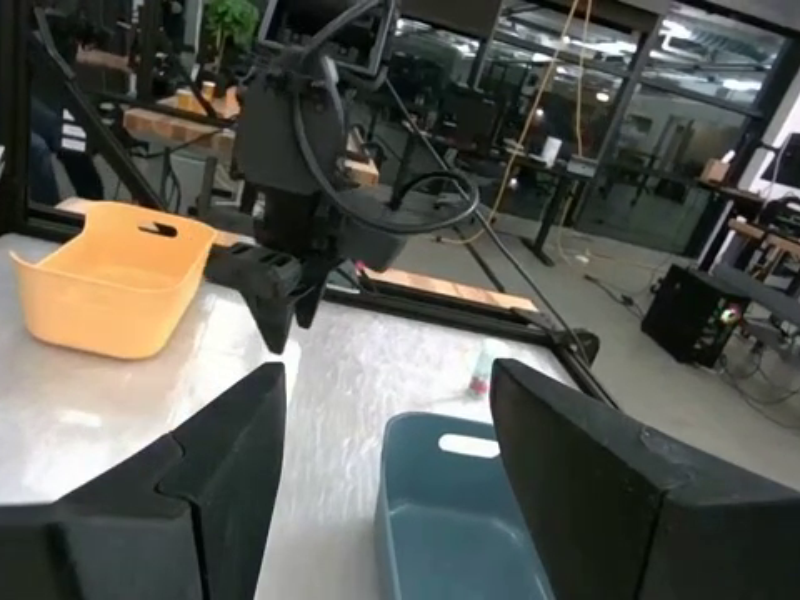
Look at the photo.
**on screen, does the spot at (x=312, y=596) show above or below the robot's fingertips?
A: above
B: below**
B: below

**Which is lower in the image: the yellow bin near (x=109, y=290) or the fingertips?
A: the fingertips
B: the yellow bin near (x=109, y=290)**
A: the fingertips

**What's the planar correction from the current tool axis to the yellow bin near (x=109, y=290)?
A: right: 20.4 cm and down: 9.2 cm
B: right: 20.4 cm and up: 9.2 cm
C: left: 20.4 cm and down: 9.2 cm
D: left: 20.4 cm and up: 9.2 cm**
C: left: 20.4 cm and down: 9.2 cm

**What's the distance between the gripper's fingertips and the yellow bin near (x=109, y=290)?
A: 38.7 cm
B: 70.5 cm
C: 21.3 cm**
A: 38.7 cm

